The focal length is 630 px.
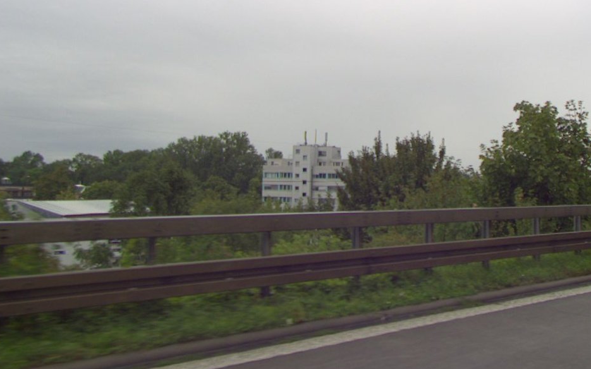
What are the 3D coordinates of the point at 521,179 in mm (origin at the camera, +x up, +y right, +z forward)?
(139, 6620, 17871)

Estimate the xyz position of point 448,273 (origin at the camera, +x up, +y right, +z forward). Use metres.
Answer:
(-1.23, 2.20, 8.84)

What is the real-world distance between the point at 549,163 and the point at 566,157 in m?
0.52

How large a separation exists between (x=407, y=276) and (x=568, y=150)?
1224cm

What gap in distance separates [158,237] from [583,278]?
259 inches

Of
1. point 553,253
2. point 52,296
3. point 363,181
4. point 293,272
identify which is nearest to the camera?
point 293,272

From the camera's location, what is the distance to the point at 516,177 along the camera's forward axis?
17854 millimetres

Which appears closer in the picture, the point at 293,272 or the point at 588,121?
the point at 293,272

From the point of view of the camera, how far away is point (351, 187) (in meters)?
24.1

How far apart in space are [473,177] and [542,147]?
2449 millimetres

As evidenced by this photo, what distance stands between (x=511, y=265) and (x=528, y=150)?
10.2 metres

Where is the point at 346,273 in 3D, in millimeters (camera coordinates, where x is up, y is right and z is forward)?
(-976, 597, 7179)

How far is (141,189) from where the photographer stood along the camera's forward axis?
2509 cm

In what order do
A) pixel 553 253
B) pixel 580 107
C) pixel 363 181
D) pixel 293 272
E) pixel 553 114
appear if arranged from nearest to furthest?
pixel 293 272
pixel 553 253
pixel 553 114
pixel 580 107
pixel 363 181

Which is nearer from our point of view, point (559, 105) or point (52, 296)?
point (559, 105)

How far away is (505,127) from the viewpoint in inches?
707

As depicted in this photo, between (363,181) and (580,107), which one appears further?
(363,181)

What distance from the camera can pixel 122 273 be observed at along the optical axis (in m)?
5.71

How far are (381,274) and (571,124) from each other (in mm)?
13875

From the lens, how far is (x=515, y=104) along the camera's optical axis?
1946cm

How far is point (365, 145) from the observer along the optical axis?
25.6 metres

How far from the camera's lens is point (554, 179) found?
17.0 meters

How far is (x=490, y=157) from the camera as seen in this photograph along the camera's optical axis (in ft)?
59.4
